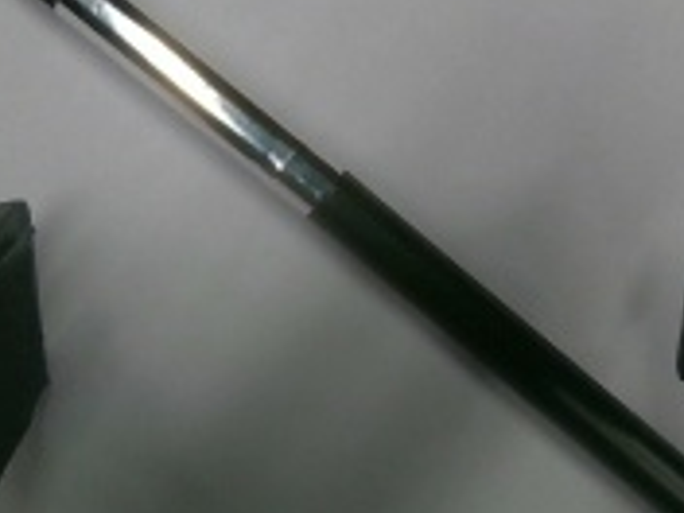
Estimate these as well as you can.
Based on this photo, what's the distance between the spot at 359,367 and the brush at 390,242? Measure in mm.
About 17 mm, straight-line.

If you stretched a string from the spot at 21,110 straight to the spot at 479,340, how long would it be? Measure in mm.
66 mm or so.

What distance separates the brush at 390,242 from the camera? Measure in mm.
Looks like 110 mm.

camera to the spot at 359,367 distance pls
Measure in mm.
Close to 111 mm.

